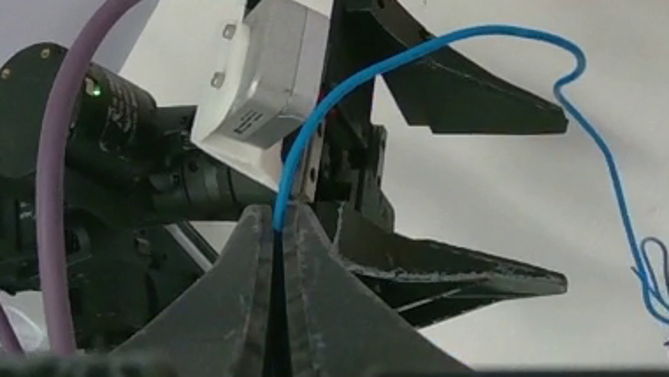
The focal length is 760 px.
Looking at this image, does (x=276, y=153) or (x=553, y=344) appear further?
(x=553, y=344)

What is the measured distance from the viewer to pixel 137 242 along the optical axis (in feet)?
1.162

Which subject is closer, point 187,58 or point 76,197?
point 76,197

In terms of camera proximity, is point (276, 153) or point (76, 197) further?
point (76, 197)

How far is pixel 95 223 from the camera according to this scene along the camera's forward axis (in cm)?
34.0

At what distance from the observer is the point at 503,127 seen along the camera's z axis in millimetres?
373

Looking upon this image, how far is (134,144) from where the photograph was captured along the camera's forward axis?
0.301 metres

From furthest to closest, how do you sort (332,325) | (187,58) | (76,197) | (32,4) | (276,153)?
(32,4) → (187,58) → (76,197) → (276,153) → (332,325)

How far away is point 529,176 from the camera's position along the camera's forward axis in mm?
518

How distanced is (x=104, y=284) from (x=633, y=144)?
329 millimetres

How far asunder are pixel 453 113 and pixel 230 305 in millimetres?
291

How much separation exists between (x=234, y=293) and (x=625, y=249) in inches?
16.79

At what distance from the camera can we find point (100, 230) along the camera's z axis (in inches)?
13.50

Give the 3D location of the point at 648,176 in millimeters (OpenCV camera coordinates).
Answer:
(191, -9, 476)

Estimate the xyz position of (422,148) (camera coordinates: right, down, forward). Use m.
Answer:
(0.064, -0.031, 0.567)

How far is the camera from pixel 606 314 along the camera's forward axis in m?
0.478

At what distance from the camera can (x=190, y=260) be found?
1.202ft

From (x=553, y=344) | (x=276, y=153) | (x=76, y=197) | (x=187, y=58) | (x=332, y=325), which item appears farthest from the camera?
(x=187, y=58)

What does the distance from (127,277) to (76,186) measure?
72mm

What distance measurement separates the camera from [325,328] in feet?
0.280

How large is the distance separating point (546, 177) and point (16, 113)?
34.4 centimetres

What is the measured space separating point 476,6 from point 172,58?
0.325 meters

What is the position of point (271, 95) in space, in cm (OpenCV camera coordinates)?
(-2.1, -3.0, 24.1)
